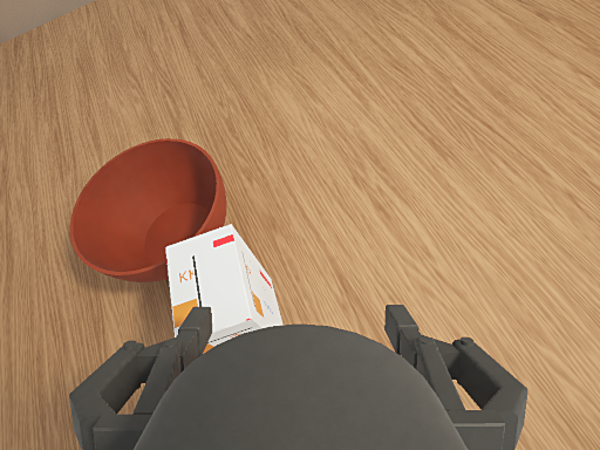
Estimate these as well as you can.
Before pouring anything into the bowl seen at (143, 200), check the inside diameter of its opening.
12.4 centimeters
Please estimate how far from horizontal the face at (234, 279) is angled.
1 deg
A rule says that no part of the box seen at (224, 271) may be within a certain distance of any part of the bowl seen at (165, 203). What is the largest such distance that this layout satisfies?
1.3 centimeters
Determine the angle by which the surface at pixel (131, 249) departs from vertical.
37 deg
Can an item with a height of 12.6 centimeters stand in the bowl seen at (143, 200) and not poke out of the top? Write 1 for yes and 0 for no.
0
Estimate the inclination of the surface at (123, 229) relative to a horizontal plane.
58 deg
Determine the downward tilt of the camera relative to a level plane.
59 deg
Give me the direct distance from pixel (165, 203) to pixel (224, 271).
18.2 centimeters
